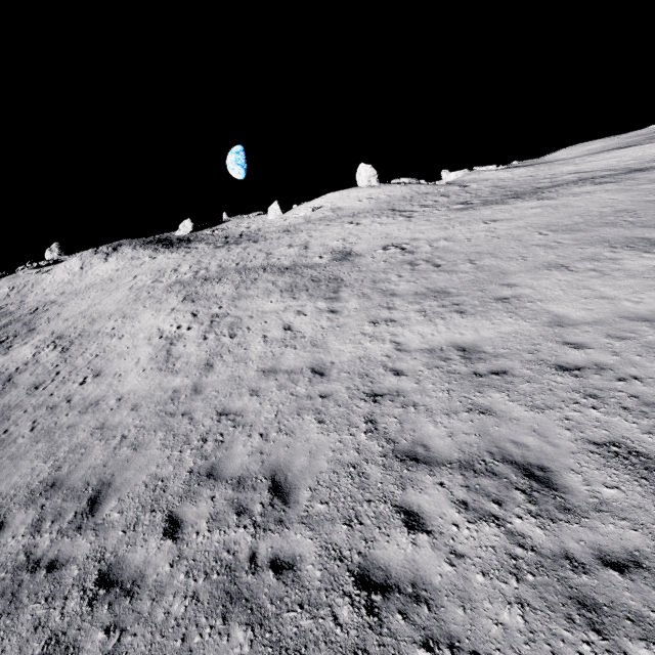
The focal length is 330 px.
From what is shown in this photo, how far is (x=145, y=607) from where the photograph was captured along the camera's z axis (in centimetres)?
452

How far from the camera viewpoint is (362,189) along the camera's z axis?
139ft

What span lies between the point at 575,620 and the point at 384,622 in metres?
1.95

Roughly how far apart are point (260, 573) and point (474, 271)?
40.4 feet

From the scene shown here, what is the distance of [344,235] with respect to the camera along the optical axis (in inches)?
1027

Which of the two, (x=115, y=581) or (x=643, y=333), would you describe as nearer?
(x=115, y=581)

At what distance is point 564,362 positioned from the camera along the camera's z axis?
7.15 m

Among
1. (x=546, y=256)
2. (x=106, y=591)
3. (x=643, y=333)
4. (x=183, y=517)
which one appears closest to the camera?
(x=106, y=591)

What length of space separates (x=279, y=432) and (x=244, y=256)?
2402 cm

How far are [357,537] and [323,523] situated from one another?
60cm

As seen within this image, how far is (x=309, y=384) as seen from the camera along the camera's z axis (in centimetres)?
911

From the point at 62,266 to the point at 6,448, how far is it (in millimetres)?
42542

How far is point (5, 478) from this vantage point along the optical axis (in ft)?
27.4

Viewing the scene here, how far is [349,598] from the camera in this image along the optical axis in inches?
159

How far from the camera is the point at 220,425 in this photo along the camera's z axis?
8.33 meters

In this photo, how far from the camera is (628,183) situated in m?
18.5

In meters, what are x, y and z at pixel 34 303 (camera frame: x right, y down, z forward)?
(-28.58, -2.34, 31.92)

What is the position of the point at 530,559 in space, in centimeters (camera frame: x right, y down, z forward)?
(245, 280, 395)

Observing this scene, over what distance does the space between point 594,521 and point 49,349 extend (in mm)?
23801

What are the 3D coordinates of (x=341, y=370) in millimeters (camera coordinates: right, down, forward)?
(395, 1242, 9352)

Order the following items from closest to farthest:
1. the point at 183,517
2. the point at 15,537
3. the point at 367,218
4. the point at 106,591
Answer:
the point at 106,591
the point at 183,517
the point at 15,537
the point at 367,218

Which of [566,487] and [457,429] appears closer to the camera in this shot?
[566,487]
